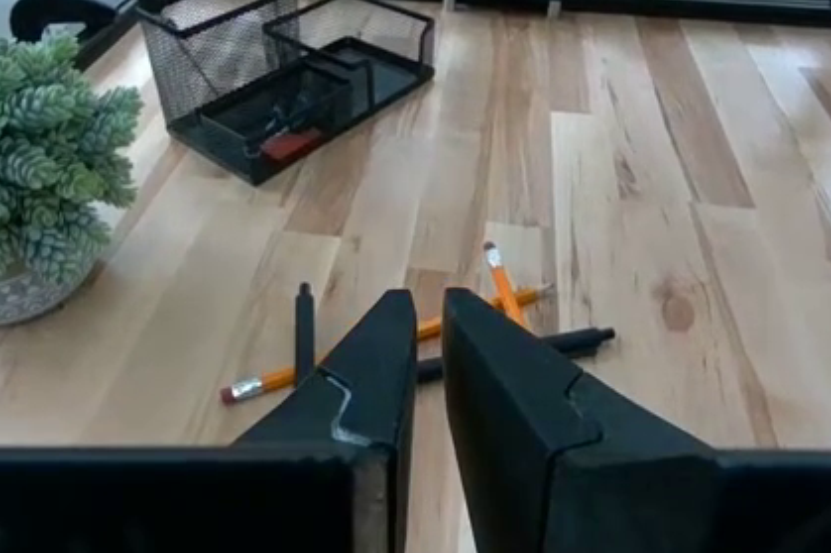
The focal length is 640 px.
If this photo were printed on thin paper and viewed from the printed side, on which side would the orange pencil at [272, 381] be: right or left?

Left

If the wrist camera rolled 180 degrees about its lens axis, on which side of the short orange pen-like stick at [502, 286] would the orange pencil at [272, 381] appear, right or left?

Right

Cropping in from just one edge, from which edge, bottom or top, would the orange pencil at [272, 381] survive longer than the short orange pen-like stick at [502, 286]?

Top

Cropping slivers off the image's upper edge, which object is lost sooner, the orange pencil at [272, 381] or the short orange pen-like stick at [502, 286]?

The short orange pen-like stick

